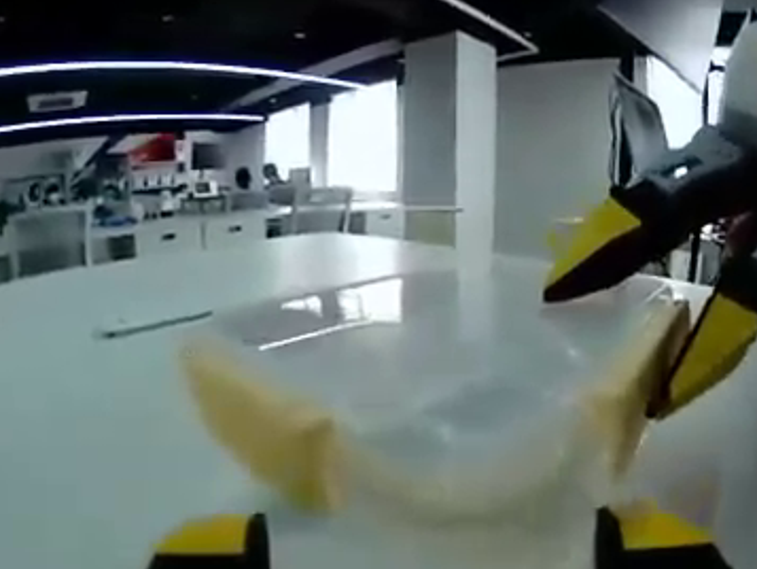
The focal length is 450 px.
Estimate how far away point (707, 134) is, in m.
0.175
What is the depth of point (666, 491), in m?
0.178
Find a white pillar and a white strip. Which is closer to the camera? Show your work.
White pillar: at (450, 71), depth ≈ 435.7 cm
White strip: at (157, 117), depth ≈ 534.7 cm
Compare the depths: 435.7 < 534.7
Closer to the camera: white pillar
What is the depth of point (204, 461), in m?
0.196
